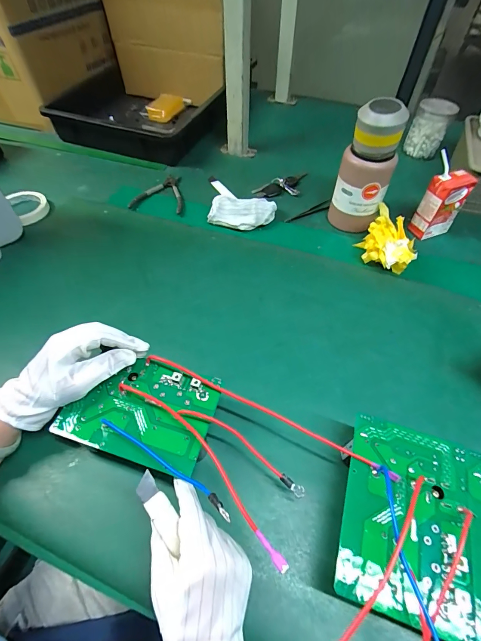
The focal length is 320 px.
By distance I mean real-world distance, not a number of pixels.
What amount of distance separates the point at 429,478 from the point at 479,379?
19.8cm

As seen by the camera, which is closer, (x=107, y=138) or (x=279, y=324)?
(x=279, y=324)

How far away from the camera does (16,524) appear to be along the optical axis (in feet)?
1.078

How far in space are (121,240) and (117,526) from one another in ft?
1.520

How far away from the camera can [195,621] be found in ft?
0.797

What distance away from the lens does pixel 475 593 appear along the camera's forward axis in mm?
257

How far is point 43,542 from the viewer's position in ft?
1.054

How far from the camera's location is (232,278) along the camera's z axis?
1.719ft

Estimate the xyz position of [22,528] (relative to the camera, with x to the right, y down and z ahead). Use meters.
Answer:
(-0.226, 0.216, 0.327)

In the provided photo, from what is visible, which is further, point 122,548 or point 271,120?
point 271,120

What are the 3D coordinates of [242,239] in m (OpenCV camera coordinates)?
(0.004, -0.151, 0.589)

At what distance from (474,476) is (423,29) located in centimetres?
103.7

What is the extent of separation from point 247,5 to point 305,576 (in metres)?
0.877

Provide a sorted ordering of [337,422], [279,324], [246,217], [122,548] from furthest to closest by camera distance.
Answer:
[246,217] → [279,324] → [337,422] → [122,548]

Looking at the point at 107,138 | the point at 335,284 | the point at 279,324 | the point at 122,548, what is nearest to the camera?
the point at 122,548

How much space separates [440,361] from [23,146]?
976 mm

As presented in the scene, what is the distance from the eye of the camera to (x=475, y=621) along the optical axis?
24.4 centimetres

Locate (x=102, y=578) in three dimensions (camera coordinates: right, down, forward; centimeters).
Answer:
(-13.5, 25.1, 30.7)

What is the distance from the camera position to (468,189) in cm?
54.4

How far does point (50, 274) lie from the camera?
562 millimetres

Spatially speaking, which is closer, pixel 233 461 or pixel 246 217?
pixel 233 461

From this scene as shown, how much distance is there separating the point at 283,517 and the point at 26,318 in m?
0.490

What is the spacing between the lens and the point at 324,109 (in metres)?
0.895
